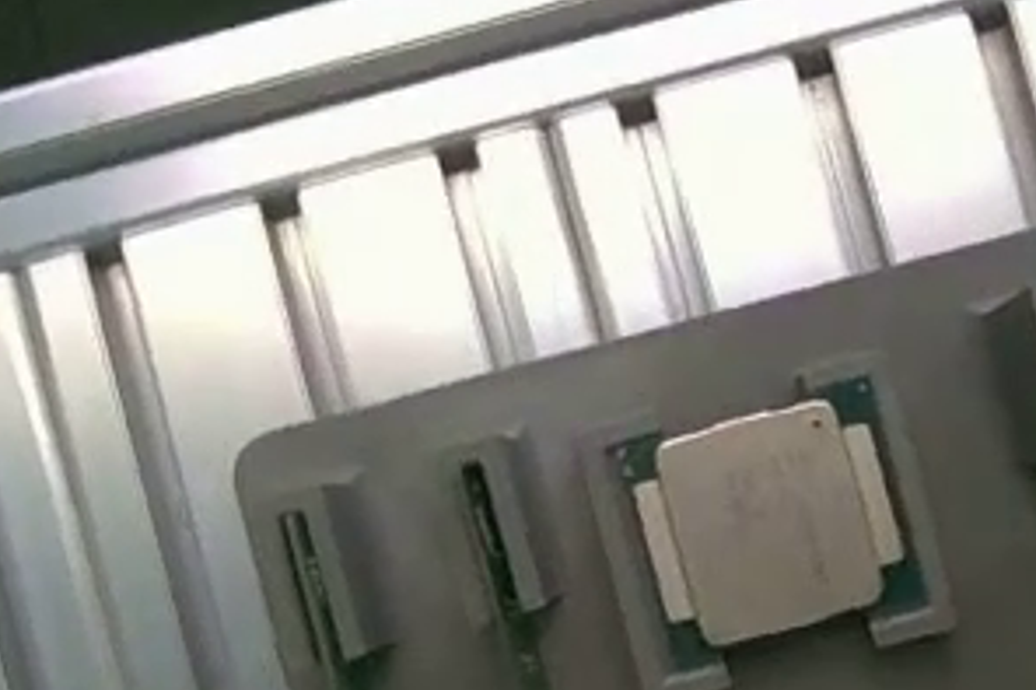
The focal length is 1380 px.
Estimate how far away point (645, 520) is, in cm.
27.5
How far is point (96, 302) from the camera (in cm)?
30.0
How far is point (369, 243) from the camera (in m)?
0.30
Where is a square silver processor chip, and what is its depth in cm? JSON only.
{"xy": [771, 530], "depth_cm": 27.3}
